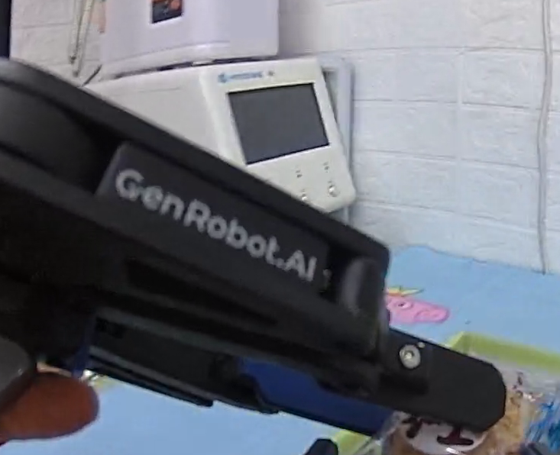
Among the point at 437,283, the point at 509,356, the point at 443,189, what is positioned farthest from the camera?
the point at 443,189

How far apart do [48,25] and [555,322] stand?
100.2 cm

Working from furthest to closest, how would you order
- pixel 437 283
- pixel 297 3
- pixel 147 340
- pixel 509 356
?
pixel 297 3 → pixel 437 283 → pixel 509 356 → pixel 147 340

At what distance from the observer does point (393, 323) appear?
583 mm

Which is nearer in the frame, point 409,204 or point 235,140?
point 235,140

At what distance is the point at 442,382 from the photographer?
13.7 centimetres

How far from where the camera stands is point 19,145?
0.079 metres

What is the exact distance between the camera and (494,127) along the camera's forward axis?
0.696 m

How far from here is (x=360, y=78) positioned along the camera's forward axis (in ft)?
2.712

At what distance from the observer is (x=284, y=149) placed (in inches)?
30.07

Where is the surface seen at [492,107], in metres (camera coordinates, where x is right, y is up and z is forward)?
(0.267, 0.163, 0.693)

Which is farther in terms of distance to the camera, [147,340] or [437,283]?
[437,283]

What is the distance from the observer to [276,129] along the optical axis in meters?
0.760

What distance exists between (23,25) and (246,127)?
1.874 feet

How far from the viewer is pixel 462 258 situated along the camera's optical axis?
756 mm

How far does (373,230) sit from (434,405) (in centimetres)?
74.6

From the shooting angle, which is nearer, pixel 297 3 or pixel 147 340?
pixel 147 340

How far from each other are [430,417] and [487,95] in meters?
0.644

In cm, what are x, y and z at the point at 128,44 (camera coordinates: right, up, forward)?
(-24.4, 28.4, 83.6)

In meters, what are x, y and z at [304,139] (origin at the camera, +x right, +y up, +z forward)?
(0.031, 0.123, 0.793)

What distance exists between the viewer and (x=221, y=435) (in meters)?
0.414

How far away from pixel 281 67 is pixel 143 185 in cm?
72.6

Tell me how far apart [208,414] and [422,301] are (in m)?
0.301
